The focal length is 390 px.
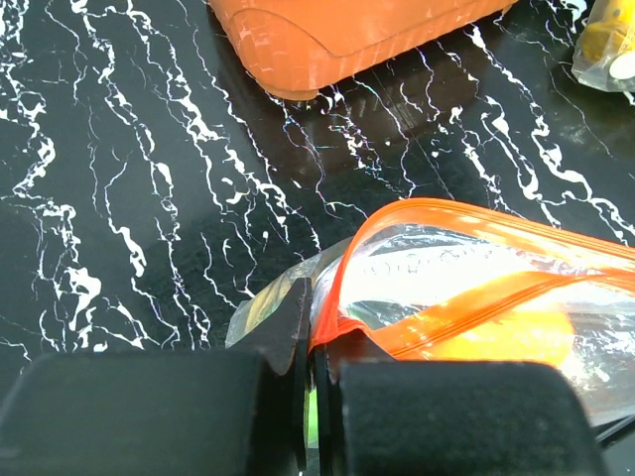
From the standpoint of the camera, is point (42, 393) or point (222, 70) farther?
point (222, 70)

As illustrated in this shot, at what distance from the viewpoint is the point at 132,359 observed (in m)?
0.035

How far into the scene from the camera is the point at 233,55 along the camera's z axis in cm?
42.1

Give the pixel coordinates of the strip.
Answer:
(476, 302)

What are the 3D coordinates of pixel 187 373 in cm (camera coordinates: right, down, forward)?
(-1.2, 1.2, 3.4)

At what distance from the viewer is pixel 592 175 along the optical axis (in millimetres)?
387

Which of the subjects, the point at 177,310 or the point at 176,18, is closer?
the point at 177,310

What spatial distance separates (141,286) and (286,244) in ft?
0.457

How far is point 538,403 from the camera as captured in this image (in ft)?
0.108

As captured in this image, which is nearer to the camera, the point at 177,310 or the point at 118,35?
the point at 177,310

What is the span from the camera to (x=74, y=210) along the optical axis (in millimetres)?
374

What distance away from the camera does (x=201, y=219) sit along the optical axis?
0.373 meters

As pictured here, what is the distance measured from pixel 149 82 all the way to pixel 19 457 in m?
0.454

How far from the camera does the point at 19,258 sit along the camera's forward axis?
0.362 metres

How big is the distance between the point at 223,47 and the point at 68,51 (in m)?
0.171

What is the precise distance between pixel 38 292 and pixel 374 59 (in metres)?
0.387

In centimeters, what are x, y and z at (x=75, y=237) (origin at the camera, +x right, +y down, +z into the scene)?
(-23.3, -0.4, 36.7)

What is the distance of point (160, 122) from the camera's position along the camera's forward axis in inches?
15.72
